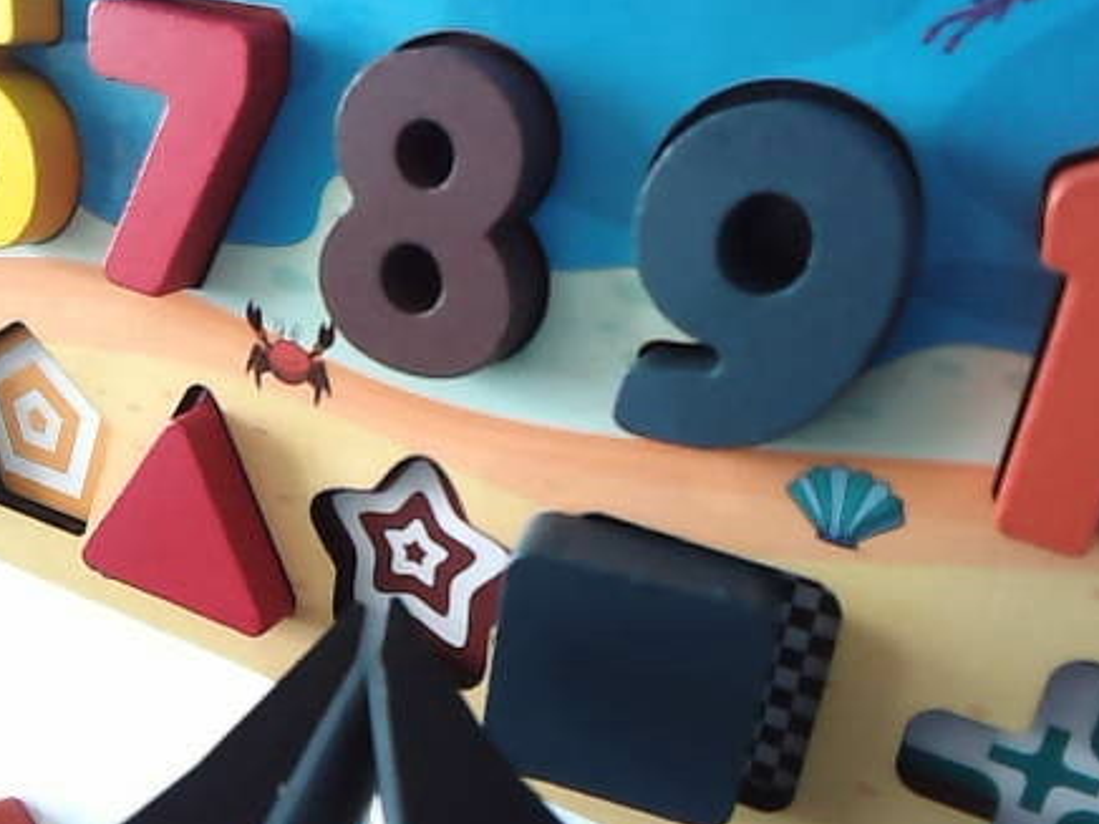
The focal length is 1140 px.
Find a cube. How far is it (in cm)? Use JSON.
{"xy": [641, 666], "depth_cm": 13.9}
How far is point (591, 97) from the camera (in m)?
0.131
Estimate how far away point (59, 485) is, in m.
0.202
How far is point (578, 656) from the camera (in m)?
0.141
